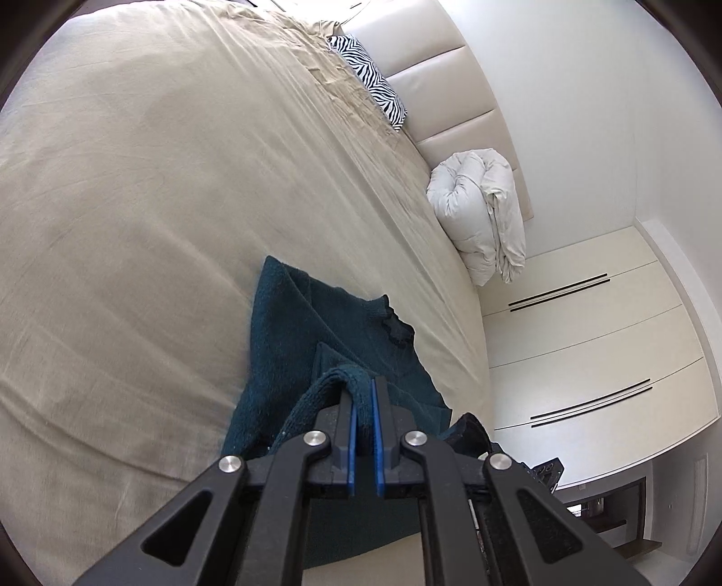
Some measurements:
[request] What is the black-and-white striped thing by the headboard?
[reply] A zebra-print pillow
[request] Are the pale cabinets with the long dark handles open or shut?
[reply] They are shut.
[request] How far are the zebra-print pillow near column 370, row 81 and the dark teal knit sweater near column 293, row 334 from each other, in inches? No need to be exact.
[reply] It's about 51 inches.
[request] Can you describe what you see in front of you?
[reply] My gripper is over a dark teal garment lying on a bed with a beige cover, with a padded headboard, some bedding and pale cabinets with dark handles beyond.
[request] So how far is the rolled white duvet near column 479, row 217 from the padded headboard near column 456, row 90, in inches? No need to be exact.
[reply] Approximately 31 inches.
